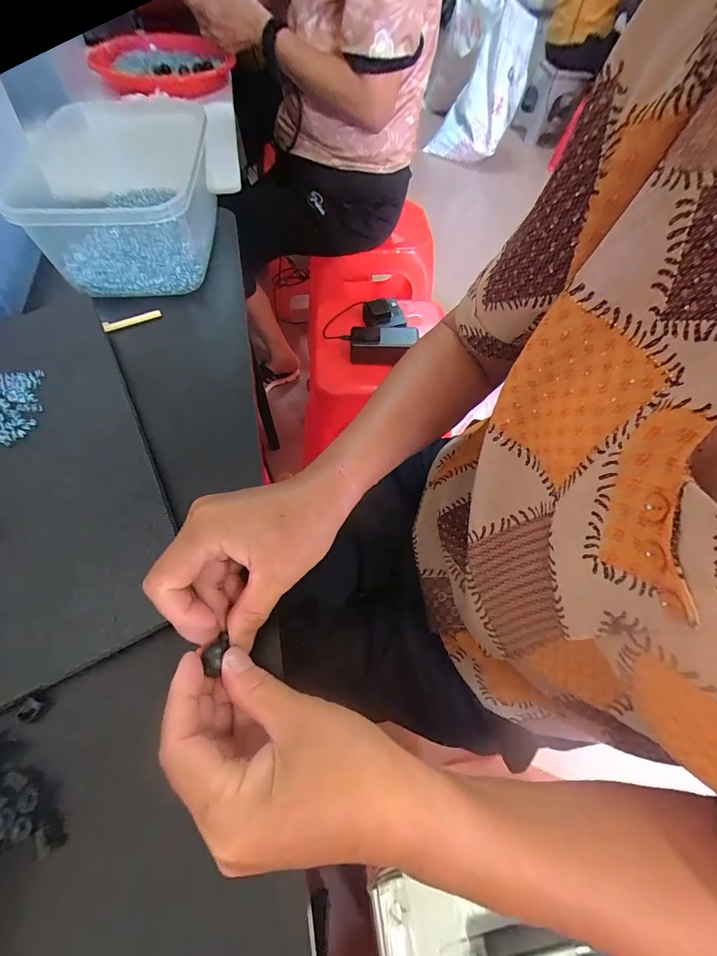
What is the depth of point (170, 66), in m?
0.66
